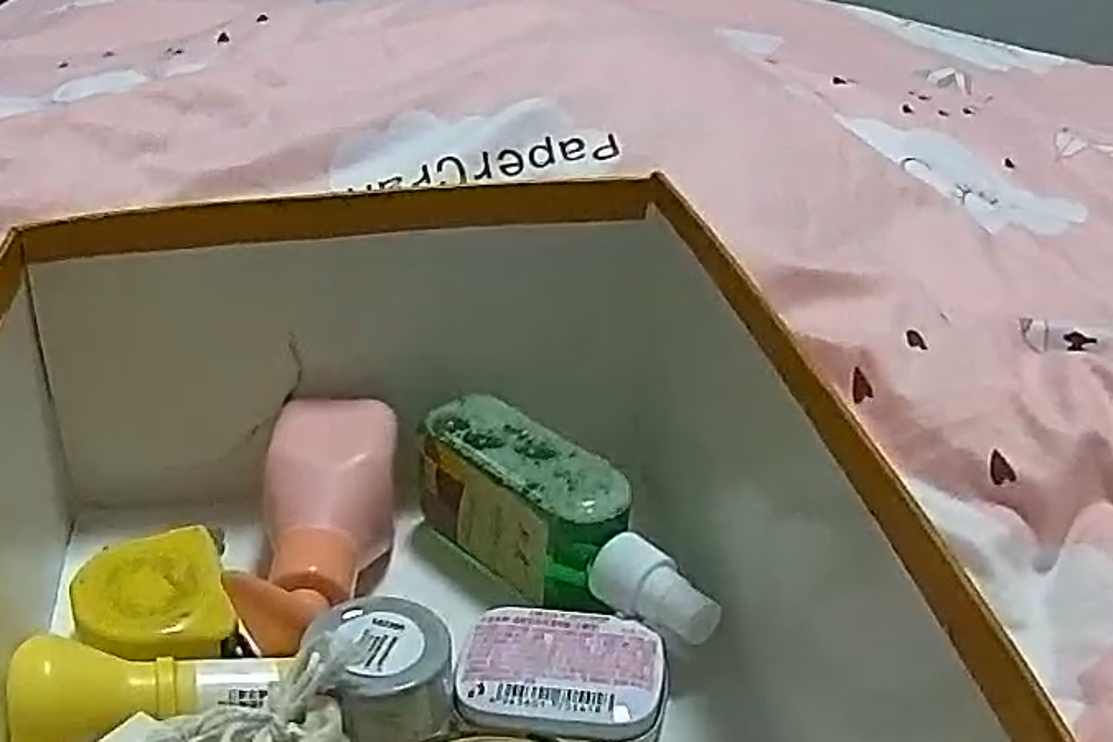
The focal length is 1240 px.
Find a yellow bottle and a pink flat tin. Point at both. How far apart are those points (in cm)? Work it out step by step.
Yellow bottle: at (88, 701), depth: about 30.6 cm
Pink flat tin: at (563, 670), depth: about 32.7 cm
Difference across the image: about 12.3 cm
Depth difference = 32.7 - 30.6 = 2.1 cm
Straight-line distance = sqrt(difference across the image^2 + depth difference^2) = sqrt(12.3^2 + 2.1^2) = 12.5 cm
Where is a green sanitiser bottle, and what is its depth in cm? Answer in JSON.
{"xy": [521, 490], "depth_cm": 35.9}
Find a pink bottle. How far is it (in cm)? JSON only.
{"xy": [333, 474], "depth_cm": 37.1}
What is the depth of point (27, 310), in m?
0.365
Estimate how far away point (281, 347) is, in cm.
39.0
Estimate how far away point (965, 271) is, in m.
0.608
